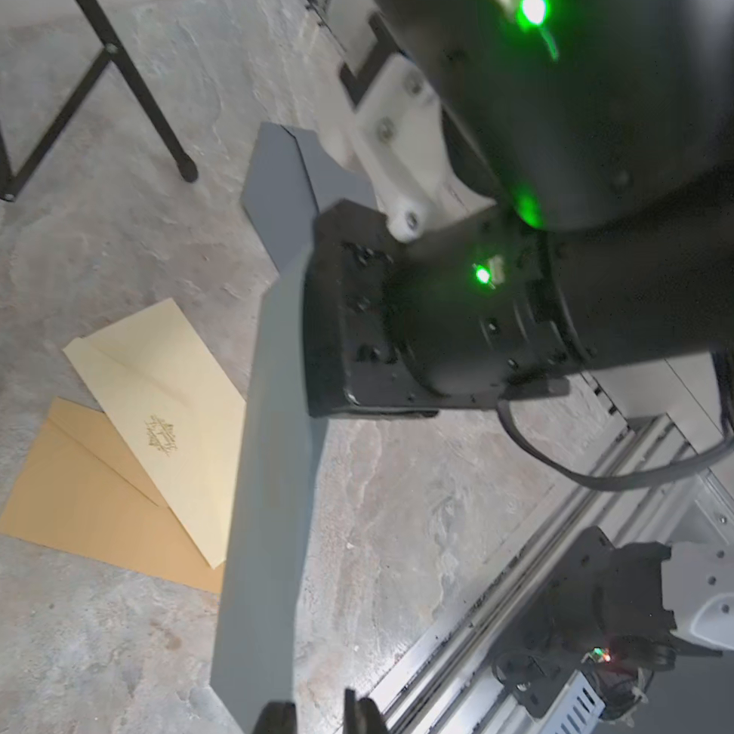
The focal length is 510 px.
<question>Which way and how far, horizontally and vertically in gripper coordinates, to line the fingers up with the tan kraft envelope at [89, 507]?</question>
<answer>left: 18.3 cm; down: 14.3 cm</answer>
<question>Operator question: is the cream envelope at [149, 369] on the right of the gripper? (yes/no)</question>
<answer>no</answer>
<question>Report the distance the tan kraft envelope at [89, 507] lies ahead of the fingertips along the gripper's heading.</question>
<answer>26.7 cm</answer>
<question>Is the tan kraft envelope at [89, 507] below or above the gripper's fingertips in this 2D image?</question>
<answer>above</answer>
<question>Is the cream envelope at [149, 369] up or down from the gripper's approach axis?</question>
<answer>down</answer>
